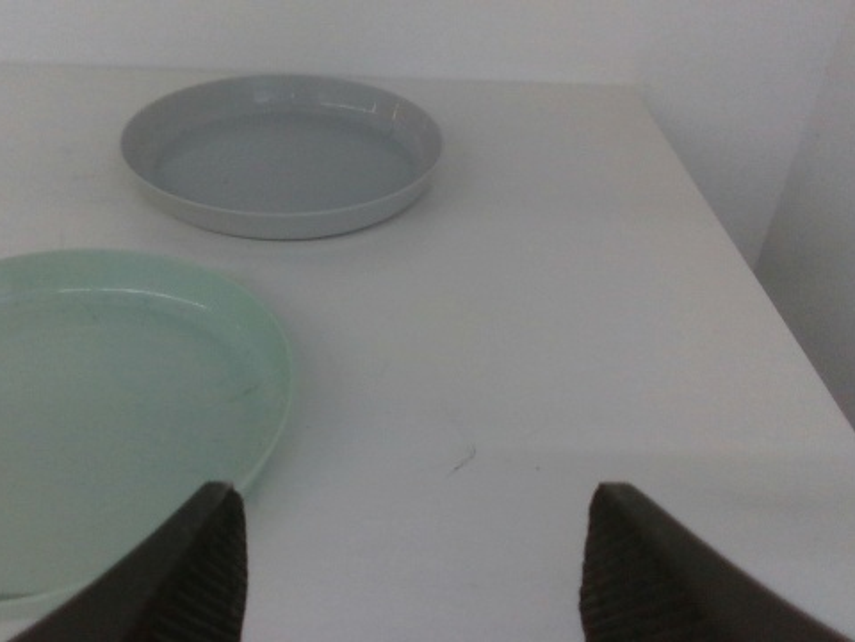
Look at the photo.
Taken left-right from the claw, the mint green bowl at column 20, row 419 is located 0.14 metres to the left.
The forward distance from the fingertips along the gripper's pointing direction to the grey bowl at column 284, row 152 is 0.41 metres.
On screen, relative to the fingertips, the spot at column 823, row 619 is lower.
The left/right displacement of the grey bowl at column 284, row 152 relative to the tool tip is 0.07 metres to the left.
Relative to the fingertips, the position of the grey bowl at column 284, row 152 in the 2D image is higher.
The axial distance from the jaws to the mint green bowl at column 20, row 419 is 0.17 metres.
